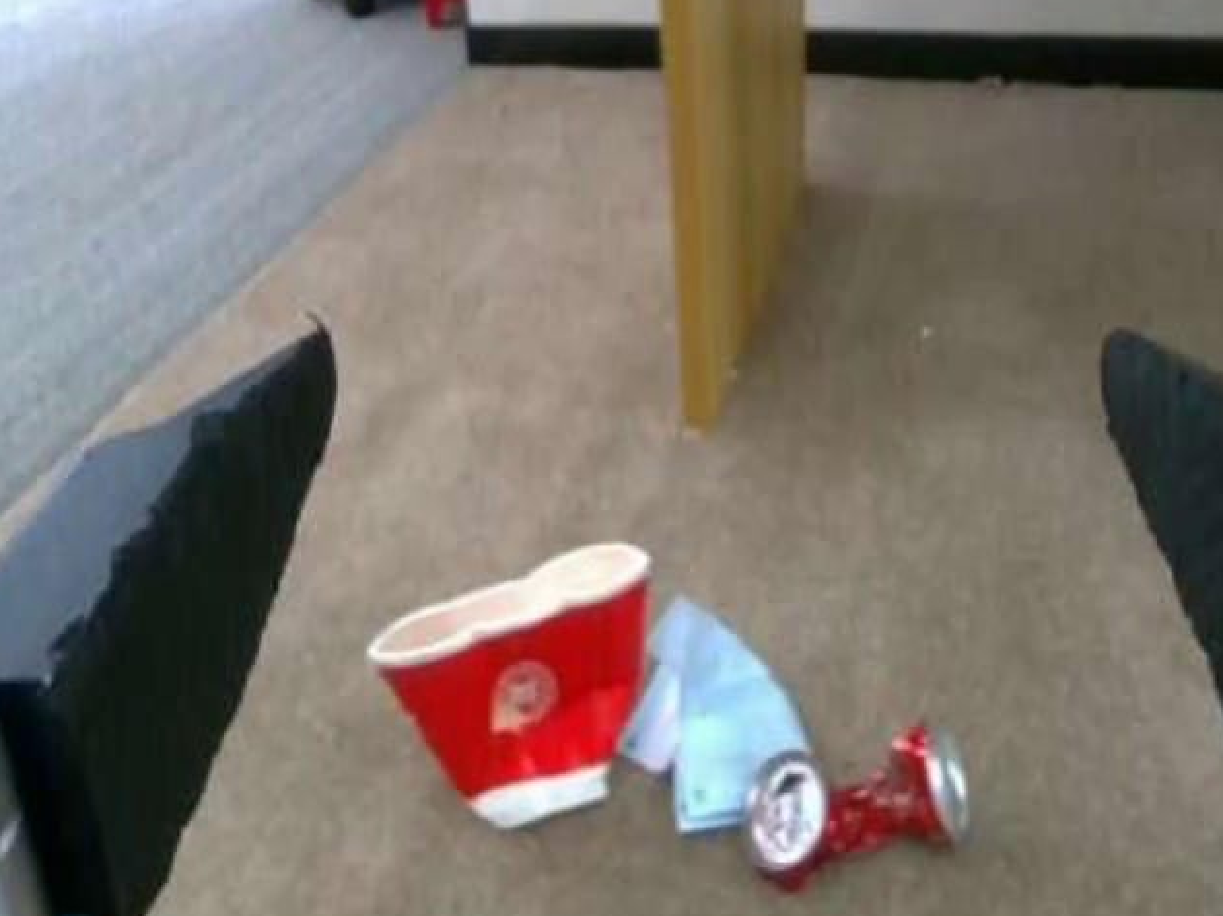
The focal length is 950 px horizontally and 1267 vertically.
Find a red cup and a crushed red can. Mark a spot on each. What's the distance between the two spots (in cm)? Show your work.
Red cup: at (518, 673), depth ≈ 49.4 cm
Crushed red can: at (802, 823), depth ≈ 46.9 cm
Gap across the image ≈ 15.3 cm
Depth gap = 49.4 - 46.9 = 2.5 cm
Distance = sqrt(gap across the image^2 + depth gap^2) = sqrt(15.3^2 + 2.5^2) = 15.5 cm
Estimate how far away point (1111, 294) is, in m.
0.805
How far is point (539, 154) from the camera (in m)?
1.129
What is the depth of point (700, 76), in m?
0.641
